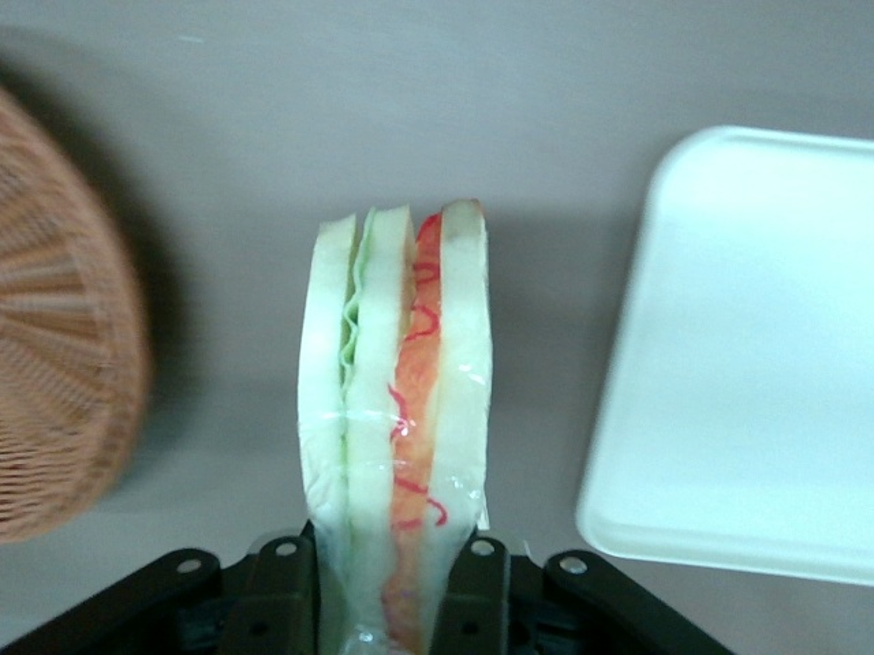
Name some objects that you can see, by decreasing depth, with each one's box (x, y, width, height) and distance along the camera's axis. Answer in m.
1. white plastic tray: [578, 127, 296, 457], 0.322 m
2. brown wicker basket: [0, 90, 149, 452], 0.320 m

